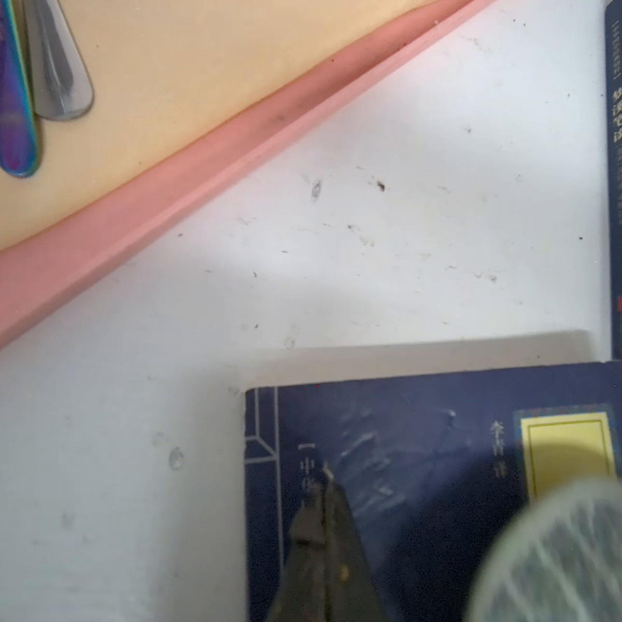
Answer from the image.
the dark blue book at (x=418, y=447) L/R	right
